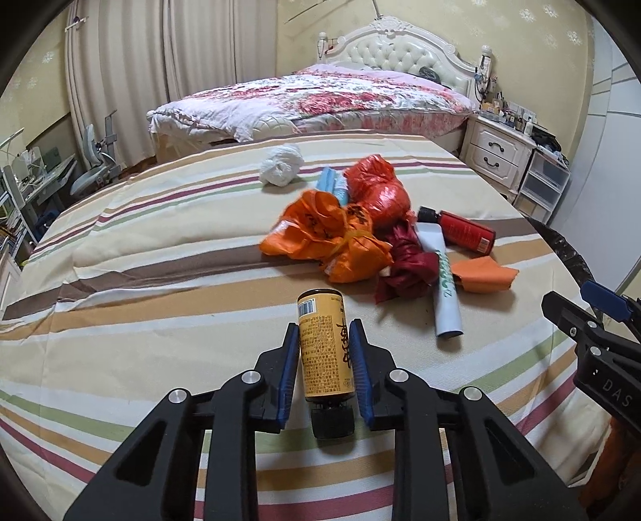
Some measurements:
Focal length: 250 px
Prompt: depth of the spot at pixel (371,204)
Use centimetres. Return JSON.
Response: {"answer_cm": 17.9}

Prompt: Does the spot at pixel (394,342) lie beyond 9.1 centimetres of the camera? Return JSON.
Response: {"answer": true}

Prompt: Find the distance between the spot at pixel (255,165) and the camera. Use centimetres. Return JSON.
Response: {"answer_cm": 28.5}

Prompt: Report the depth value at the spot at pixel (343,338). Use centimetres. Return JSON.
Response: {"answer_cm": 10.8}

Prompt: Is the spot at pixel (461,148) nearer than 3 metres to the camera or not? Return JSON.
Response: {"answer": true}

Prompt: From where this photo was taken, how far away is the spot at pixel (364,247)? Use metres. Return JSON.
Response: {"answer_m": 0.140}

